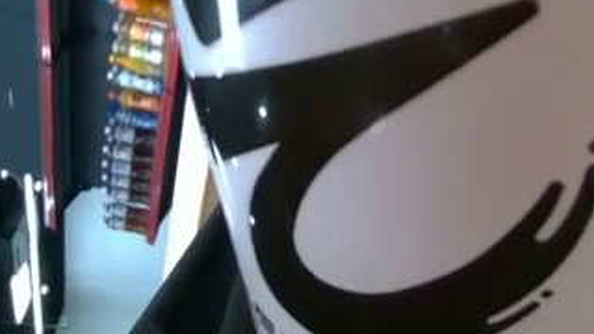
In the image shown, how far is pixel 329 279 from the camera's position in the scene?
0.210 ft

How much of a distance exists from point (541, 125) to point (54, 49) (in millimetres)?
2130

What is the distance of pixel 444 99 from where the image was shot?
0.050 metres

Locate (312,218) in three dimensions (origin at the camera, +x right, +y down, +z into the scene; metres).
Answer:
(0.002, 0.005, 0.061)

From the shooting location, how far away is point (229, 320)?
86 mm

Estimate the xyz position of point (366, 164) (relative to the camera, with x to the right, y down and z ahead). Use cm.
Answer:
(0.6, 0.0, 5.5)

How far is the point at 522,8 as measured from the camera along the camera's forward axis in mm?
45

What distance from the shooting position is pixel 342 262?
0.203 feet

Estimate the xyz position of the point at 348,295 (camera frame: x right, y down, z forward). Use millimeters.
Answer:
(5, 14, 64)

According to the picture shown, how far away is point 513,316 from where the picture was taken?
0.193 ft

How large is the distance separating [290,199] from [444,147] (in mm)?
17

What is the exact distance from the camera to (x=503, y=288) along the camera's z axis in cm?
5.7

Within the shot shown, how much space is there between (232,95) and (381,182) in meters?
0.017

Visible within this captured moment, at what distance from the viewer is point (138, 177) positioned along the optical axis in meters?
2.230

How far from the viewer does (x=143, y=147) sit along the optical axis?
2187 mm
